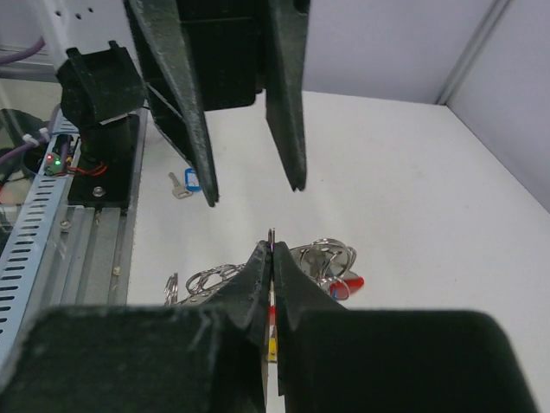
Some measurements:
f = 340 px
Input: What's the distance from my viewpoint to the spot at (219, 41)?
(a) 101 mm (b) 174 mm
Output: b
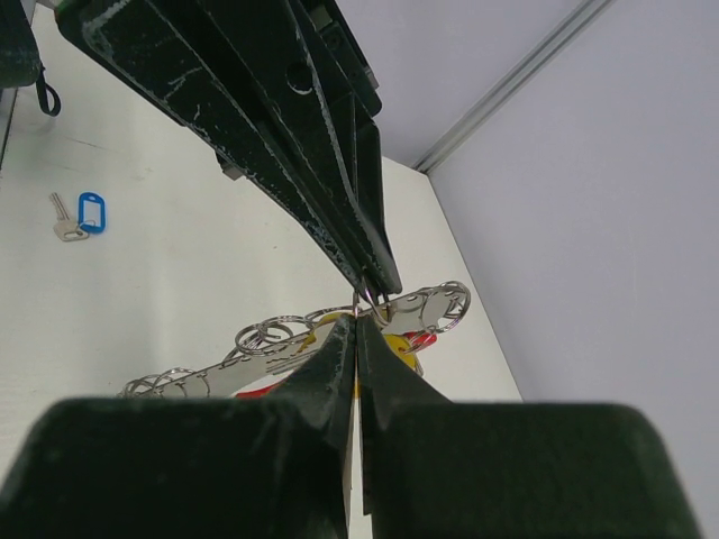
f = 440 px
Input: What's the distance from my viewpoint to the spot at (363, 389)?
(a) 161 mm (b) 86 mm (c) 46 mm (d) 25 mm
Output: b
